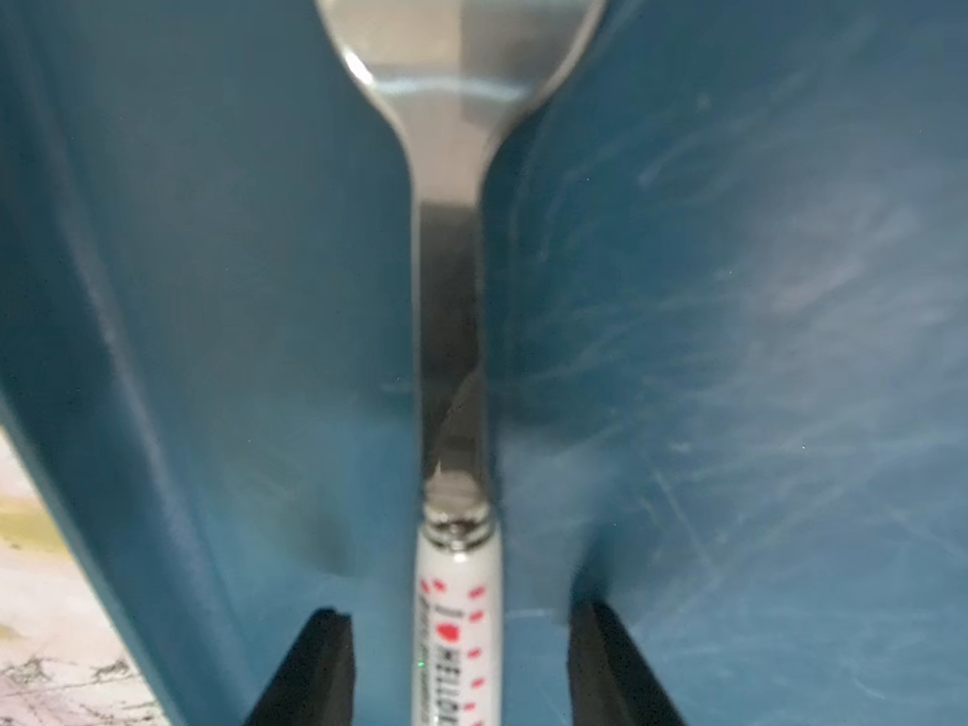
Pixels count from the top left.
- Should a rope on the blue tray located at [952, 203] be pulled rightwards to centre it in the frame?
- No.
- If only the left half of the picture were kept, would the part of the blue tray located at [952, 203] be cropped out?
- Yes.
